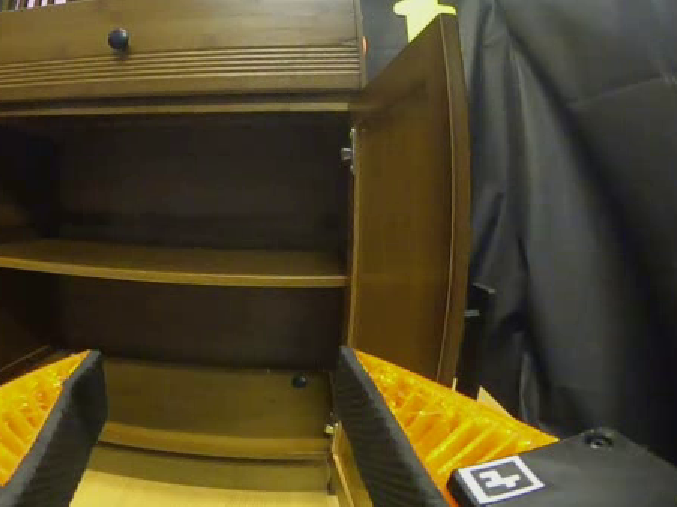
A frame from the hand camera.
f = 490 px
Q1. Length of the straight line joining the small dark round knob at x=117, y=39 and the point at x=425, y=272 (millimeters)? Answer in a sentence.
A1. The distance of the small dark round knob at x=117, y=39 from the point at x=425, y=272 is about 450 millimeters.

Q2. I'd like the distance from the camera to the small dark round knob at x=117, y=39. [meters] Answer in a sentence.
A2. The small dark round knob at x=117, y=39 has a depth from the camera of 0.468 meters.

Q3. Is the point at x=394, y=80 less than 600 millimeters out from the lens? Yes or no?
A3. Yes

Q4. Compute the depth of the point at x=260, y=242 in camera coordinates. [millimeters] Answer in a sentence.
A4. The point at x=260, y=242 lies at roughly 857 millimeters from the camera.

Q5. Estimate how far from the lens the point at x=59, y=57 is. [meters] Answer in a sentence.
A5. The range from the camera to the point at x=59, y=57 is 0.473 meters.

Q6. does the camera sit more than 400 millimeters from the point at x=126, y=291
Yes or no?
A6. Yes

